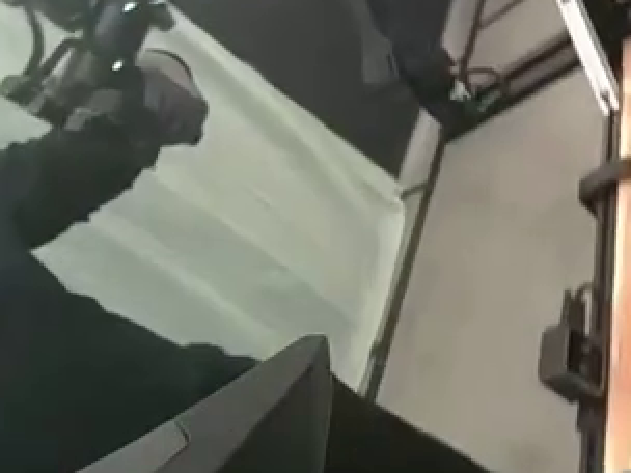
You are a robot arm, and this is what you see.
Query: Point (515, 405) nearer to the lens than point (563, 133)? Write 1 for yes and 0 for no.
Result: 1
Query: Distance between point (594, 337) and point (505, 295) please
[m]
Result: 1.57 m
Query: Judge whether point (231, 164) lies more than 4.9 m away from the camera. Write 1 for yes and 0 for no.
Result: 0
